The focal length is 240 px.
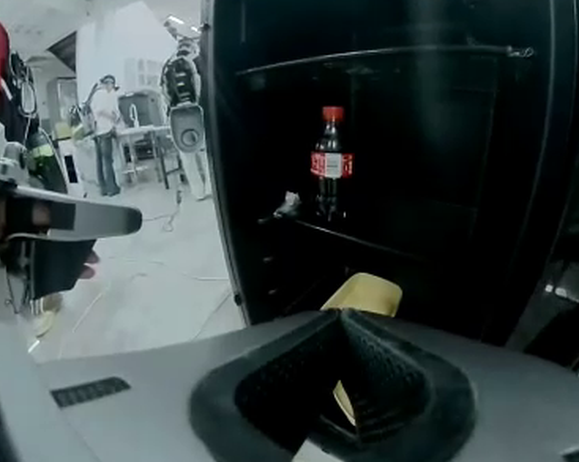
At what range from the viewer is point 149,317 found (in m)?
1.10

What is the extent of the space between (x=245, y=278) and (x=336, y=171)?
0.697 ft

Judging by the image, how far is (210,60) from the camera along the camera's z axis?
0.23 m

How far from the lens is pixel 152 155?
3119mm

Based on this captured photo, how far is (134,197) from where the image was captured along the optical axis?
2614 mm

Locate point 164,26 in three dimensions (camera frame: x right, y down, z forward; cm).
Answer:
(-197.9, -282.8, 264.8)

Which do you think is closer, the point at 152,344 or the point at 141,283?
the point at 152,344

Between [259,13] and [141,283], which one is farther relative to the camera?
[141,283]

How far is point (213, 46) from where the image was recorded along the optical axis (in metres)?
0.23

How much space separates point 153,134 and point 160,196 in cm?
100.9

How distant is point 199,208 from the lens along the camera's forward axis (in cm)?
223.2

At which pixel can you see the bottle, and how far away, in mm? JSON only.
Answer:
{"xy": [330, 164], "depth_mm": 284}

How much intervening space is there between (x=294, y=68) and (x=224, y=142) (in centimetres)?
12.3

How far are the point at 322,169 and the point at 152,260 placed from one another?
1575mm

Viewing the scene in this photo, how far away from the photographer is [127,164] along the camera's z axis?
298.6 cm

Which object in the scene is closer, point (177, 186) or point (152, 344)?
point (152, 344)

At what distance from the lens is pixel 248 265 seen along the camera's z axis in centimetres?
37.0

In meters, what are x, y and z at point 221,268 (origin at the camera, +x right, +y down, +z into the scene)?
(-0.400, 0.224, 1.431)

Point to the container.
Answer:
(366, 292)
